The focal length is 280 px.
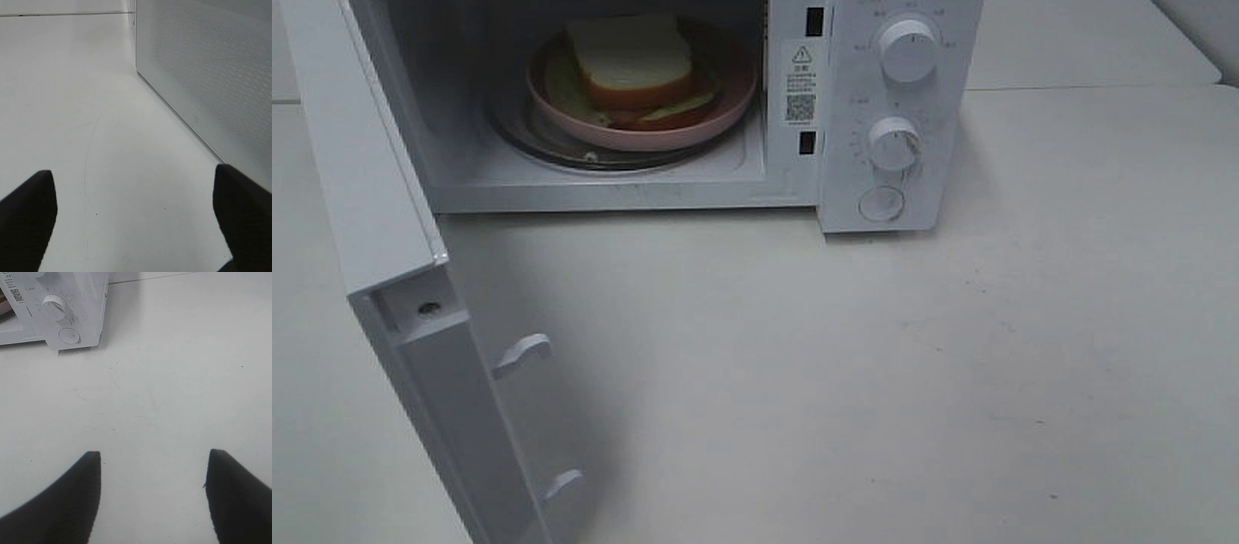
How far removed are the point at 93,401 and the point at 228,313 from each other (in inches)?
12.75

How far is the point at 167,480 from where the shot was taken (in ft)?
1.208

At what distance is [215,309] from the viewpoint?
0.569m

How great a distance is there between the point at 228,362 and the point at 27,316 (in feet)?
1.131

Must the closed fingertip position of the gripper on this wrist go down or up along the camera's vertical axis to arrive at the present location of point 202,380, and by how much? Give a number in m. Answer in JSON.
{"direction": "up", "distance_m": 0.072}

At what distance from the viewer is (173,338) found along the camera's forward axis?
534 mm

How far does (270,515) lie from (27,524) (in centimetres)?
5.9

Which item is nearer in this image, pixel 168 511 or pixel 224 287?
pixel 168 511

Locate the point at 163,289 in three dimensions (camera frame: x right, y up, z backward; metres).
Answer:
(0.063, 0.274, -0.644)

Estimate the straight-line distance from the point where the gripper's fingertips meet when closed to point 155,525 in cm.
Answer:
24.5

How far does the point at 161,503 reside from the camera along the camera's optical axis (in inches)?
13.89

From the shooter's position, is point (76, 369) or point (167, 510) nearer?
point (167, 510)

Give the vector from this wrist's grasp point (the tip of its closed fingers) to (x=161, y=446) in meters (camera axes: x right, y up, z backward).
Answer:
(0.028, -0.028, -0.278)

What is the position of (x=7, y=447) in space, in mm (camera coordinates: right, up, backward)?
(-191, -58, -444)

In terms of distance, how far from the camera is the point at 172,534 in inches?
13.00

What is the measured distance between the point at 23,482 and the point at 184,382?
27.9cm

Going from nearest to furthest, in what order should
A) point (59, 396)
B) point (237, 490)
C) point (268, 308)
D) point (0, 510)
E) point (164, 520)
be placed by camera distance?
1. point (237, 490)
2. point (164, 520)
3. point (0, 510)
4. point (59, 396)
5. point (268, 308)

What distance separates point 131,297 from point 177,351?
0.216m

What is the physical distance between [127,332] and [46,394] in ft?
0.650

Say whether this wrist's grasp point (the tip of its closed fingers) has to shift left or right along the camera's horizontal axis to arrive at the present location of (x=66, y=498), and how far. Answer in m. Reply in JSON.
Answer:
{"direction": "left", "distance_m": 0.027}

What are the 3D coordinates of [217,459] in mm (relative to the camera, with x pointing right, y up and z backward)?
(31, -19, -106)

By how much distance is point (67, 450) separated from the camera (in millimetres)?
422

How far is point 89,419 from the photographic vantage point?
1.476 ft

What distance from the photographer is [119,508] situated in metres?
0.359

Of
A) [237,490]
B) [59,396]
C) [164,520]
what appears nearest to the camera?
[237,490]

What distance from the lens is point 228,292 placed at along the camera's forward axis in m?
0.599
